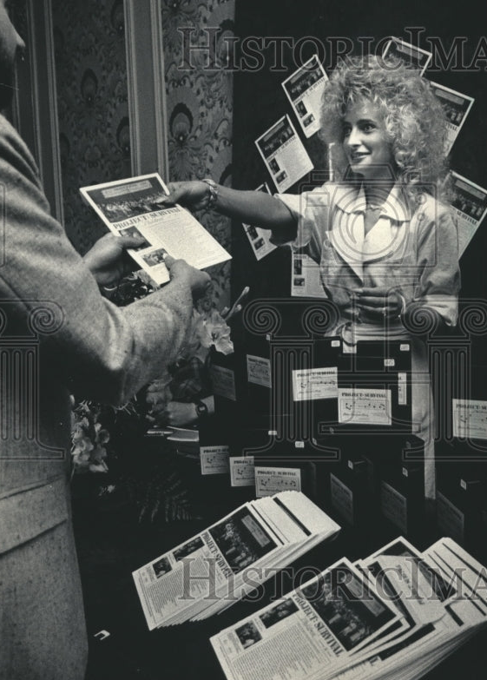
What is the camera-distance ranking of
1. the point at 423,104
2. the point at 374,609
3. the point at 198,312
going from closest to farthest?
the point at 374,609 < the point at 423,104 < the point at 198,312

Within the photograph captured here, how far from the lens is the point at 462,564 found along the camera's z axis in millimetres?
1176

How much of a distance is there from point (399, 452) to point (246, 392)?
0.35m

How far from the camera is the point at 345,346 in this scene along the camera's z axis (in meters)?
1.36

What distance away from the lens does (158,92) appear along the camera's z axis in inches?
56.6

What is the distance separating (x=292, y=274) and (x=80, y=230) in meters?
0.51

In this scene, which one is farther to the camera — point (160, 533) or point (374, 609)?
point (160, 533)

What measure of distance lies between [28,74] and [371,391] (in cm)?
101

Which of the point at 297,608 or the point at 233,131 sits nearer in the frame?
the point at 297,608

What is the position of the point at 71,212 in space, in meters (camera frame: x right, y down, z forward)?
(-0.40, -0.30, 1.46)

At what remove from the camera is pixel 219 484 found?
4.74 ft

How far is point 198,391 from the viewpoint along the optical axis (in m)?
1.46

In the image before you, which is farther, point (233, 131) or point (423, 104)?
point (233, 131)

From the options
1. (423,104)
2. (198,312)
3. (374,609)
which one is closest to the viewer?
(374,609)

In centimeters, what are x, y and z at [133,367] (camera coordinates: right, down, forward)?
(-14, 4, 80)

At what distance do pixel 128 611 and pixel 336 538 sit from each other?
17.4 inches

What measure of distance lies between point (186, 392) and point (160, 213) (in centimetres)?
46

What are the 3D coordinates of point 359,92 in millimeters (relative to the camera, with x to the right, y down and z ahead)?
(249, -530, 1318)

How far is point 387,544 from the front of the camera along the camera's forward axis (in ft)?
4.10

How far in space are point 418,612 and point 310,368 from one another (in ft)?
1.70

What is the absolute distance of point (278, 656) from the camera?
3.47ft

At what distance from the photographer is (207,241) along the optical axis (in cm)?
116

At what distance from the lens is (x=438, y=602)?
1098mm
